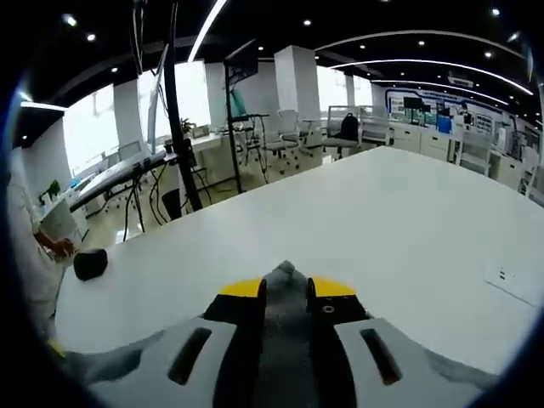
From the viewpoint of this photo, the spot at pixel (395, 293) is 0.134 meters away.
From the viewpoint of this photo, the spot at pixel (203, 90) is 3.503 meters away.
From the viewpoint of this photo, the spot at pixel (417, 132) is 1.660 meters away.
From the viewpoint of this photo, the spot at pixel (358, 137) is 2.085 meters away.
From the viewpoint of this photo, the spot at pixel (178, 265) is 0.199 meters away.
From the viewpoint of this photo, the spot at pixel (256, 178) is 2.652 meters away.
